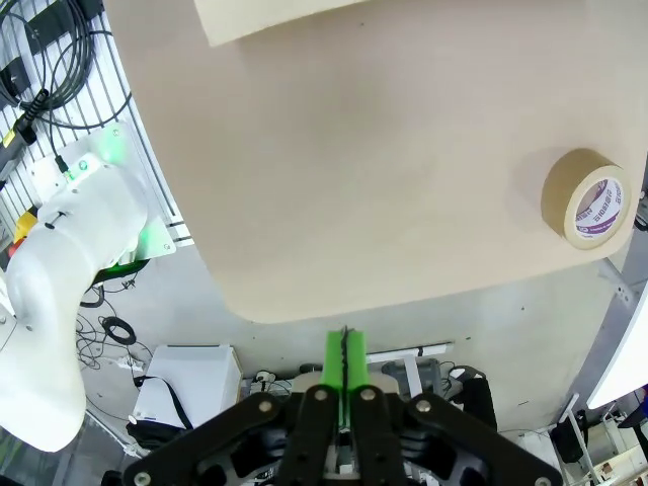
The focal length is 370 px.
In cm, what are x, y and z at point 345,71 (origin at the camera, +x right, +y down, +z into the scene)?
(1.9, -16.6, 30.3)

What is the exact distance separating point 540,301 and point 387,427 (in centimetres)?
201.3

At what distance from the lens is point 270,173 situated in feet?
1.185

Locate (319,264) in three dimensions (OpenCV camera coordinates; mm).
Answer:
(-6, 14, 428)

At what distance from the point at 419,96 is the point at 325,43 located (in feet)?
0.334

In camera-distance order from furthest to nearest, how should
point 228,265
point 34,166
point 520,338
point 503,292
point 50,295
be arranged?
point 520,338 > point 503,292 > point 34,166 > point 228,265 > point 50,295

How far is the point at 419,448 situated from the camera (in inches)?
3.80

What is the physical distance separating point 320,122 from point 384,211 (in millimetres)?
119

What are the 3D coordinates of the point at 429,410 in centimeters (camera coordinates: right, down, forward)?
(3.1, 4.6, 9.7)

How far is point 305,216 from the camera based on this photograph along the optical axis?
0.389 m

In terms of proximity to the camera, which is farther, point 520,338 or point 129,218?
point 520,338

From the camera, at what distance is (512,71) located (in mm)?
293

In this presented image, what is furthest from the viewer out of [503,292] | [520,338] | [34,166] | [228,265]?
[520,338]

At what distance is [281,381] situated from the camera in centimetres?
192.8

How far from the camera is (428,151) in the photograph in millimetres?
347

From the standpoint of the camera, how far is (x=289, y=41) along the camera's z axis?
28.5cm

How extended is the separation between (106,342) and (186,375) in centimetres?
61.8

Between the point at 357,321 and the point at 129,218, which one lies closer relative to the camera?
the point at 129,218

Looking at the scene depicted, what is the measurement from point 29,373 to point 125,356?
2000mm

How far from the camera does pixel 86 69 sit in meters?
0.396

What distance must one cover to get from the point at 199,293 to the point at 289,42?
1.527 metres

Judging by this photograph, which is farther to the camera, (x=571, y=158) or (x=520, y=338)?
(x=520, y=338)

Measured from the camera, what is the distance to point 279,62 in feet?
0.973
